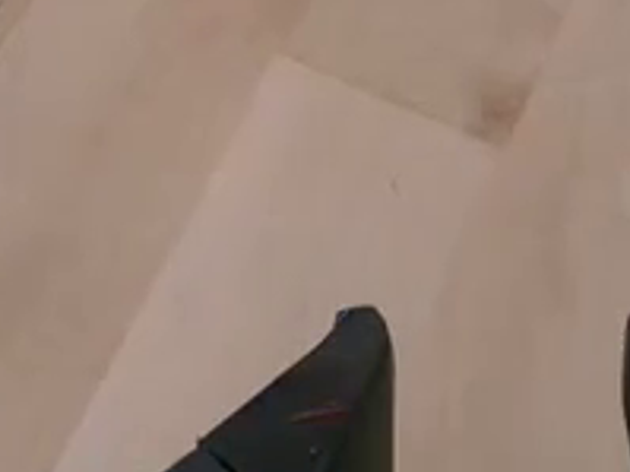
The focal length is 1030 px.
Q: Which one is more in the foreground, the spot at pixel (628, 42) or the spot at pixel (324, 448)?
(a) the spot at pixel (324, 448)
(b) the spot at pixel (628, 42)
A: a
Q: Looking at this photo, what's the depth of the spot at pixel (49, 226)?
(a) 18.7 centimeters
(b) 37.2 centimeters
A: a
Q: What's the z-distance of the spot at pixel (68, 153) from the camera?
(a) 8.8 centimeters
(b) 19.1 centimeters
A: b
Q: I need to know if the spot at pixel (349, 236) is closer than 10 centimeters to the camera.
(a) Yes
(b) No
A: b
Q: What depth would a depth sensor at the camera report for the spot at pixel (273, 128)?
(a) 19.3 centimeters
(b) 12.4 centimeters
(c) 30.1 centimeters
A: a
